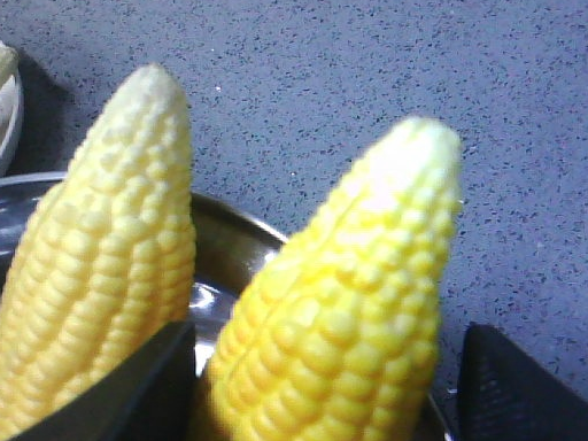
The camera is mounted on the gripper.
1. Could you work out the 3D offset from the gripper's fingertips to the corn? Three numbers please, in cm, along the camera axes: x forward, y left, z up.
(0.8, 5.2, 2.0)
